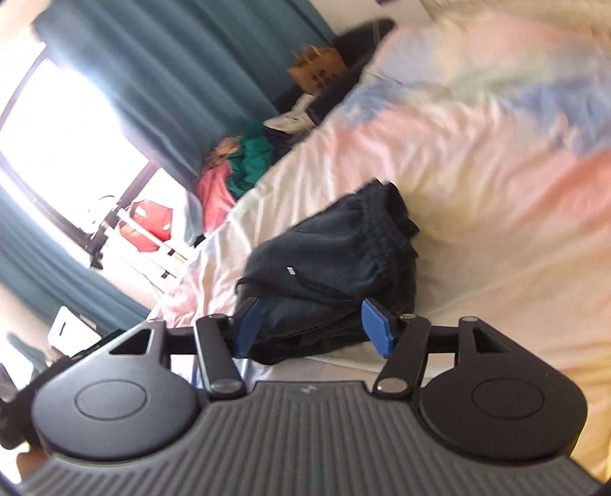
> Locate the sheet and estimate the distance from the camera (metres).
(477,172), 0.4 meters
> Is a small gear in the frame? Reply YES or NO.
NO
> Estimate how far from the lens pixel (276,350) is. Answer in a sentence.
That's 0.4 meters.
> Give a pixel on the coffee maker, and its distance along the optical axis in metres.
No coffee maker in view, so I can't say.
